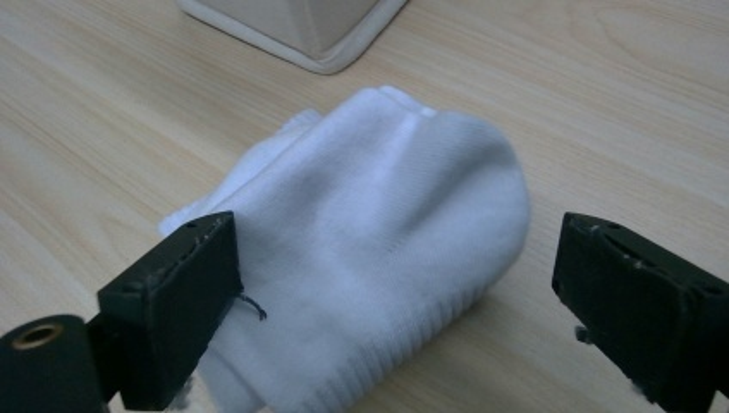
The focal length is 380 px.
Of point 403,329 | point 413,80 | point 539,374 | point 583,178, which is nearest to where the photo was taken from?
point 403,329

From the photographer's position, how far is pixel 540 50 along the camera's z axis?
163 millimetres

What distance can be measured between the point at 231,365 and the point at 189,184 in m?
0.08

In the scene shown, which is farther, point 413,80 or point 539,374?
point 413,80

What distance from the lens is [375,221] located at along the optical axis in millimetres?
110

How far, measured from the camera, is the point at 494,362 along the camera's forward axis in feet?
0.39

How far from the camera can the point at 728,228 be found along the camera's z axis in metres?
0.13

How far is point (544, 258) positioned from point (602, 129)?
2.34 inches

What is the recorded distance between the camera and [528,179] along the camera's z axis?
14.2 centimetres

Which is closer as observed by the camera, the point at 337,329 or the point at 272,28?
the point at 337,329

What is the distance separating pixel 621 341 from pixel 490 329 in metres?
0.05

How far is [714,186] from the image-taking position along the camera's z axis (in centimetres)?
13.2

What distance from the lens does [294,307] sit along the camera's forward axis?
0.336 ft

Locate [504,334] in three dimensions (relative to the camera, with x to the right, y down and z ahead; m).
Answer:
(0.046, 0.042, 0.122)

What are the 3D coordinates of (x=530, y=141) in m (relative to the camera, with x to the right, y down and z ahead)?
(0.066, -0.025, 0.147)

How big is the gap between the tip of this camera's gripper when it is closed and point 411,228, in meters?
0.008

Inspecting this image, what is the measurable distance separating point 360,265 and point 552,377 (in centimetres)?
7.0

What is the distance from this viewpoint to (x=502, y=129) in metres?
0.15

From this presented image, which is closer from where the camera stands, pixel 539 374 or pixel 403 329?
pixel 403 329

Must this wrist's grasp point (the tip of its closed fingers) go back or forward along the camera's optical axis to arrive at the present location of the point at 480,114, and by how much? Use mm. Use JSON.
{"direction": "forward", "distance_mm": 42}

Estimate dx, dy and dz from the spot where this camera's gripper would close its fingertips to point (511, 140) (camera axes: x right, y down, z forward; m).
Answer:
(0.050, -0.033, 0.036)

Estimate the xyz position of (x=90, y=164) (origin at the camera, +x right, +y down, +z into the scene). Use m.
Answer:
(-0.124, -0.019, 0.168)

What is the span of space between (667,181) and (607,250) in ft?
0.29

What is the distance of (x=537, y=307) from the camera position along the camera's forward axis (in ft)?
0.41

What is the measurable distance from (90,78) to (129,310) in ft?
0.60

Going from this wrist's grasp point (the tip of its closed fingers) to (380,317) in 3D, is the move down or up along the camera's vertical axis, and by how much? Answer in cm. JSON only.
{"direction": "down", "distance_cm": 2.4}

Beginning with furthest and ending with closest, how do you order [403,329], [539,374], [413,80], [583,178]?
[413,80]
[583,178]
[539,374]
[403,329]
